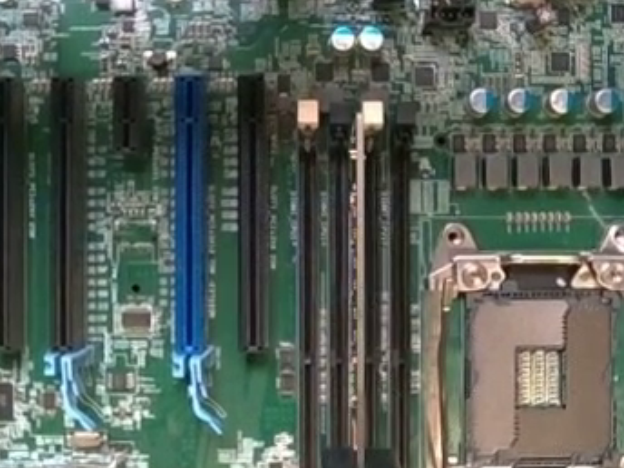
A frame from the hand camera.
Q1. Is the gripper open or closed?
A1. I can't tell, because no gripper is visible in the photo.

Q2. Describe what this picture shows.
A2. It shows a green computer motherboard from above, with long black and blue expansion slots, memory slots and a metal-framed processor socket.

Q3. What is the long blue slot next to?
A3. It is on a green circuit board, between black slots.

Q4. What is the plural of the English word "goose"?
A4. Geese

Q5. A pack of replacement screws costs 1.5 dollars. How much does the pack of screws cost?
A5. 1.5 dollars

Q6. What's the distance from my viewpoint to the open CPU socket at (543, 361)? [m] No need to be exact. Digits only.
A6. 0.24

